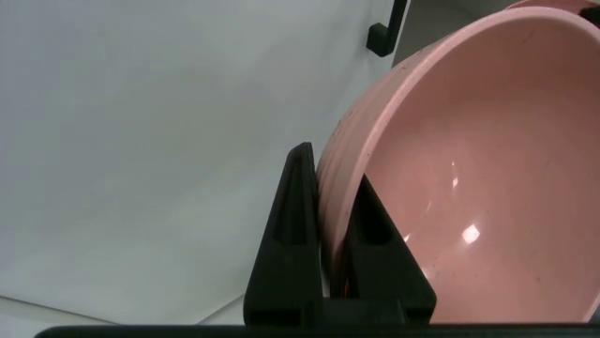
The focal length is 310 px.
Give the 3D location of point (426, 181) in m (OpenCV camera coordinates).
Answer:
(0.070, 0.004, 0.170)

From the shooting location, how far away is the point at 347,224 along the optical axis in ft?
0.283

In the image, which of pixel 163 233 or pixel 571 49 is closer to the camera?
pixel 571 49

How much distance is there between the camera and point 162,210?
26.1 cm

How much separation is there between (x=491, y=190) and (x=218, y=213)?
240mm

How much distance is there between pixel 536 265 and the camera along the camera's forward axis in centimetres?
15.9

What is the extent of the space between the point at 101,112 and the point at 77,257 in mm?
141

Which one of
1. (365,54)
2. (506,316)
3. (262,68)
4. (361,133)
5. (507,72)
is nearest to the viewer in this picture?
(361,133)

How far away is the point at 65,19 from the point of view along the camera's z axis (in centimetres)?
13.2

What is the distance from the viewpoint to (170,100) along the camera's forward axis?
0.625 feet

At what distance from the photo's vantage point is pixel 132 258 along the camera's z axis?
286 mm

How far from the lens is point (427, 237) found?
17.6 centimetres

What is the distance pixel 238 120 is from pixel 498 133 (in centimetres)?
16.9

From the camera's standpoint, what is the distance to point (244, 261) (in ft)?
1.454

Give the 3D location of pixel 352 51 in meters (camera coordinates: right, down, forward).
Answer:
(0.044, -0.103, 0.256)

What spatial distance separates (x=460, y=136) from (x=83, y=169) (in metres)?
0.222

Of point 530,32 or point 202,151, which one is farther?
point 202,151

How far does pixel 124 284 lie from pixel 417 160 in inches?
11.98

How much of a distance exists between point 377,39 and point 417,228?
0.166m

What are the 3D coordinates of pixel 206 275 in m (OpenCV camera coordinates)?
(-0.122, 0.132, 0.405)

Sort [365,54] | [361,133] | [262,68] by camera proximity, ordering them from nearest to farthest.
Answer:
1. [361,133]
2. [262,68]
3. [365,54]

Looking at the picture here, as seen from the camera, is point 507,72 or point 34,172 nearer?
point 507,72

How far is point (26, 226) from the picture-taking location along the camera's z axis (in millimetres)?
197
